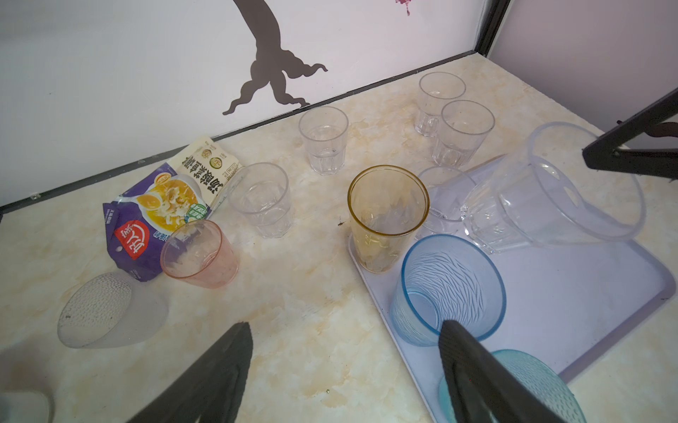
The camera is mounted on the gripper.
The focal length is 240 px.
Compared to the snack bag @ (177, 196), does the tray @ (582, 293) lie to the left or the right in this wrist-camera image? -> right
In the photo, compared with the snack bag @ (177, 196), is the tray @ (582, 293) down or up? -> down
